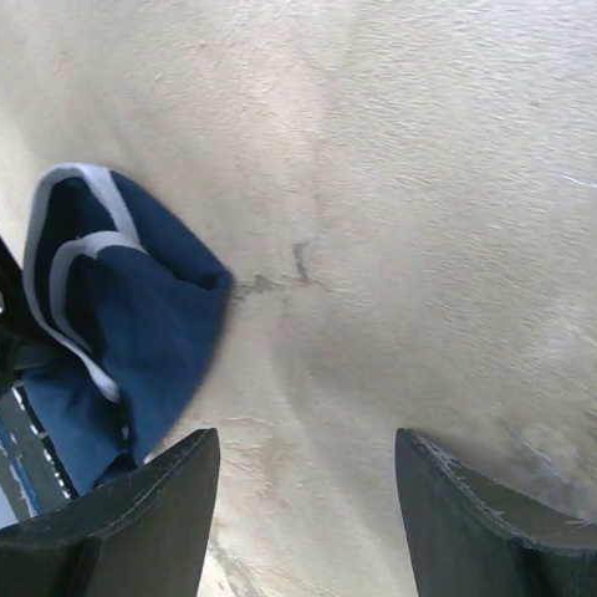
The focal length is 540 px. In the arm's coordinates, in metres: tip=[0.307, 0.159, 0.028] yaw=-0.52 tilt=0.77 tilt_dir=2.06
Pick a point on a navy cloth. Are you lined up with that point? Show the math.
Navy cloth: pixel (128, 285)
Where the gripper would land, going straight down: (352, 403)
Offset right in the picture ≈ -0.100 m
Offset up in the picture ≈ 0.019 m
Picture right, in the arm's axes = (cos(yaw), sin(yaw)) = (cos(-0.52), sin(-0.52)) = (0.868, -0.497)
Picture up, in the arm's axes = (-sin(yaw), cos(yaw)) = (0.497, 0.868)
Move = offset right × picture right + offset up × picture up = -0.100 × (0.868, -0.497) + 0.019 × (0.497, 0.868) = (-0.077, 0.066) m
Target = tip + move = (0.307, 0.159) + (-0.077, 0.066) = (0.230, 0.225) m
Distance to move = √((-0.077)² + 0.066²) = 0.101 m
Lined up (within 0.02 m)? 0.101 ≥ 0.02, so no
